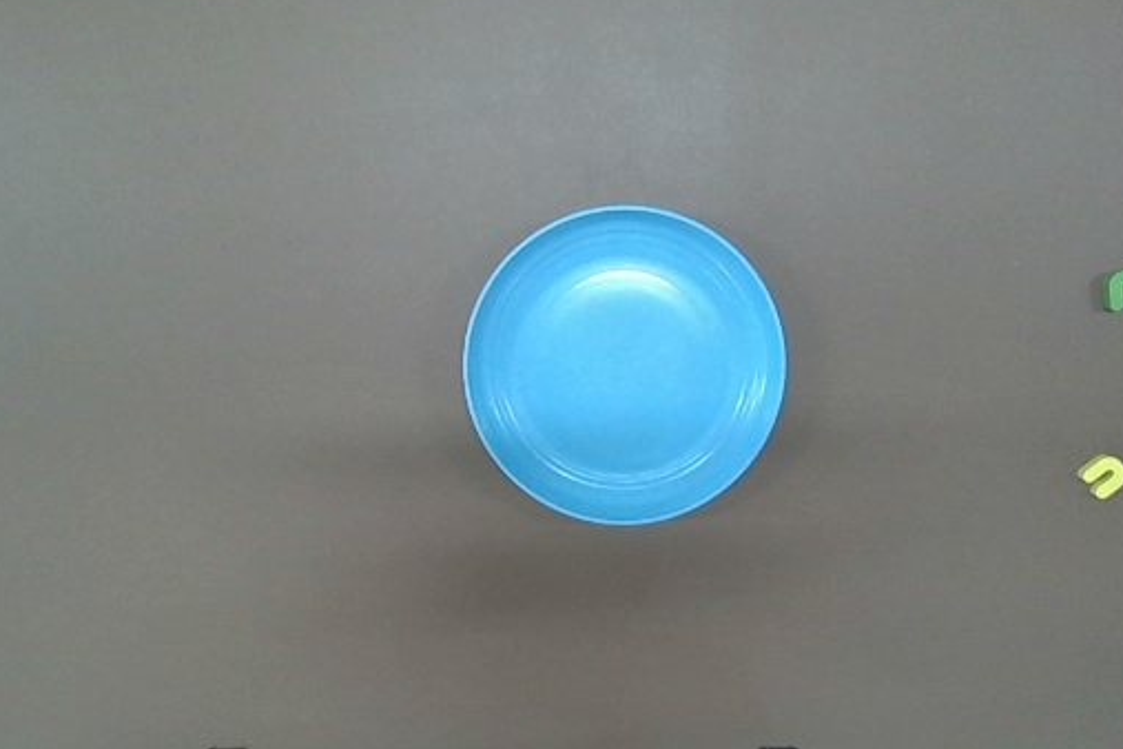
- Planning a pinch grasp on the blue plate: how wide is it?
- about 195 millimeters
- How far is the blue plate from me, looking through this camera?
- about 543 millimeters
